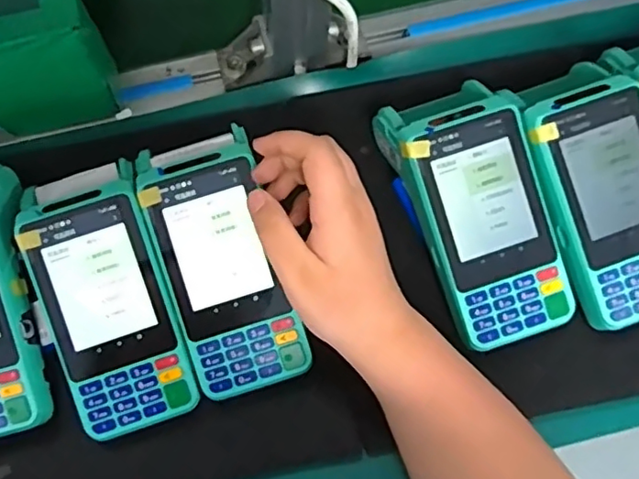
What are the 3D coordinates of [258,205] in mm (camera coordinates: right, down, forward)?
(-33, -18, 316)

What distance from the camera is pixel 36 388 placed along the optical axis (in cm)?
34.7

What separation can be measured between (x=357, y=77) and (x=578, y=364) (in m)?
0.25

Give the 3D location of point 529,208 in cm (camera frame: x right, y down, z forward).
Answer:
(13.1, -2.0, 37.8)

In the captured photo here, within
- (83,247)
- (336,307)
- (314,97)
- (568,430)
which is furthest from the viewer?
(314,97)

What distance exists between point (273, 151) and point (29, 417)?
21.7 centimetres

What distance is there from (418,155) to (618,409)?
213mm

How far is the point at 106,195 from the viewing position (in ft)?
1.15

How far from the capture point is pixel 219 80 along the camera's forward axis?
0.45 metres

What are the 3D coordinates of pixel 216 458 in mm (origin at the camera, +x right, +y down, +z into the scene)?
(-66, 140, 372)

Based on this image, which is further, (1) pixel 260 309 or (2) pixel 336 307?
(1) pixel 260 309

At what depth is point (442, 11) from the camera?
48.2 cm

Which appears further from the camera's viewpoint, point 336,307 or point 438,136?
point 438,136

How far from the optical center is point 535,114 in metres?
0.38

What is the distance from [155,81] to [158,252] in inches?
6.61

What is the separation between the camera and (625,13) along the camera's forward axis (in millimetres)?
477

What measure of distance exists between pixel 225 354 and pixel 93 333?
8.1cm

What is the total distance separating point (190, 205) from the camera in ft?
1.17

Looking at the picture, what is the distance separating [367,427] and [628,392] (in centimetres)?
17.3

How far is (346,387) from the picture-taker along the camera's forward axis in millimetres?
379

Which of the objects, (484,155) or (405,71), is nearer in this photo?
(484,155)

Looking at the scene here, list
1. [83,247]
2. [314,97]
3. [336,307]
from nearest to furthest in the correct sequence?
[336,307] < [83,247] < [314,97]

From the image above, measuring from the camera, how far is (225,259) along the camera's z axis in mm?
362
